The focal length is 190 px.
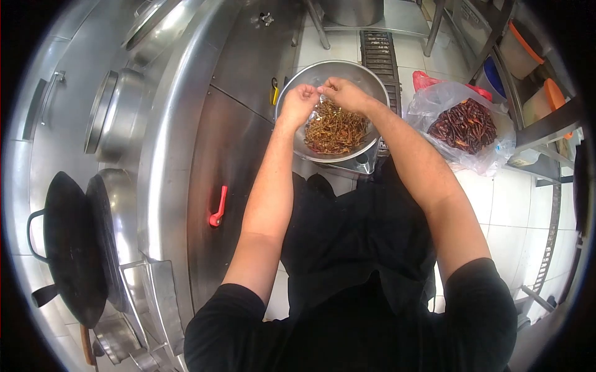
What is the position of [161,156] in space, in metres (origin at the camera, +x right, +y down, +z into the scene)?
(-0.219, -0.052, 0.249)

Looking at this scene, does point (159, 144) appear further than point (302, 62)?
No

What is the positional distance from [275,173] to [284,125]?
0.353ft

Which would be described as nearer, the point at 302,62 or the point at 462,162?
the point at 462,162

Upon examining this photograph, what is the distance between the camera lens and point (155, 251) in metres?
0.247

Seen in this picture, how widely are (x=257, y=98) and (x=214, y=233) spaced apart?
42.2 cm

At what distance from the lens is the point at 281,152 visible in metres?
0.397

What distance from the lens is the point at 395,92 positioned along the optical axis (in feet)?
2.635

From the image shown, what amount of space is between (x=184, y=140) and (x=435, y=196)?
437mm

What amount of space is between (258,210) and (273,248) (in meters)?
0.081

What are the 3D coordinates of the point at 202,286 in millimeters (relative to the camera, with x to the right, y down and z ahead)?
(-219, 230, 361)

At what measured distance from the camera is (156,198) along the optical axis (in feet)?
0.809

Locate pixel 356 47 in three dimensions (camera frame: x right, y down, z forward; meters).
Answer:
(0.358, -0.848, 0.877)

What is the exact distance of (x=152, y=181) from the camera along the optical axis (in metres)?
0.245

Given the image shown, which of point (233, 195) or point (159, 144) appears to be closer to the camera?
point (159, 144)

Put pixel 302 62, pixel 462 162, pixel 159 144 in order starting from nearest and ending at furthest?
pixel 159 144, pixel 462 162, pixel 302 62

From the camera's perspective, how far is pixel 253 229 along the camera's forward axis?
0.362 m

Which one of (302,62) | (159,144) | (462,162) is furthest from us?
(302,62)

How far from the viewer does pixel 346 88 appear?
0.374m

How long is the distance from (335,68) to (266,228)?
0.497 m

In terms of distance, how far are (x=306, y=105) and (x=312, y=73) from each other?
0.200m

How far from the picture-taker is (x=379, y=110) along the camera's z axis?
338 millimetres

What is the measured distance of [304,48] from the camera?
97.4 centimetres
